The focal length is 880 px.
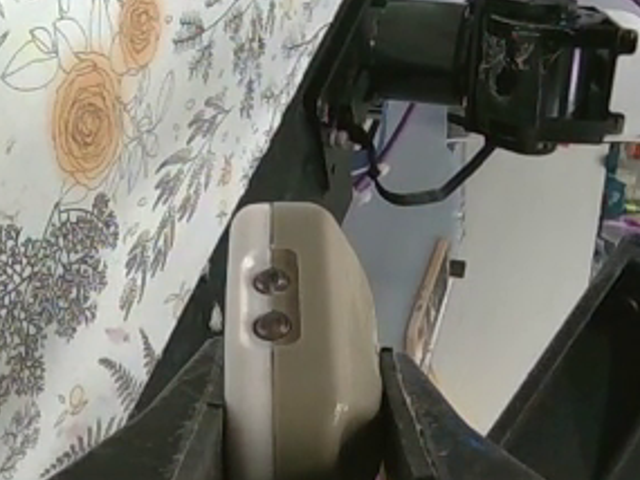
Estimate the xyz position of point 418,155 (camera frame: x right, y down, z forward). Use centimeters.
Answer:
(8.4, -7.2, 75.6)

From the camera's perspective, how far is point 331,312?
122 mm

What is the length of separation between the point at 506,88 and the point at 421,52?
0.180 feet

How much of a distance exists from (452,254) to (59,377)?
765 mm

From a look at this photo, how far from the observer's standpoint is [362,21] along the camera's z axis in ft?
1.70

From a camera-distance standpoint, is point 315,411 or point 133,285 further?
point 133,285

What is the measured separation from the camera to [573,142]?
0.51 m

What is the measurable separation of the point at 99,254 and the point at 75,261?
14 millimetres

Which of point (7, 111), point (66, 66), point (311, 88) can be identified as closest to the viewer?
point (7, 111)

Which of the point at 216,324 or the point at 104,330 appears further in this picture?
the point at 216,324

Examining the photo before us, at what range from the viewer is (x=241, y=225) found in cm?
12.9

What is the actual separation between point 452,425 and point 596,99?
1.430 ft

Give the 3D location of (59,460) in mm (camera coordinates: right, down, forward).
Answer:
(-85, 72, 287)

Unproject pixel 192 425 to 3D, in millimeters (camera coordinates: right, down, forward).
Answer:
(-15, 22, 102)

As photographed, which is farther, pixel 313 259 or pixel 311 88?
pixel 311 88

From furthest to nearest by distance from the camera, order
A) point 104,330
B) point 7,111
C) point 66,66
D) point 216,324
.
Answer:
point 216,324 > point 104,330 > point 66,66 > point 7,111

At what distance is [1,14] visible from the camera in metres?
0.23

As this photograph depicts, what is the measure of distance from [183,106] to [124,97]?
4.3 centimetres

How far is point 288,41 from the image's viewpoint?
0.43 m

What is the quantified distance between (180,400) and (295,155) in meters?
0.36

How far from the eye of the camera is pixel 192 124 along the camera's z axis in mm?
344

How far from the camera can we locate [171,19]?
0.32 meters

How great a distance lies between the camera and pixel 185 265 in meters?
0.35
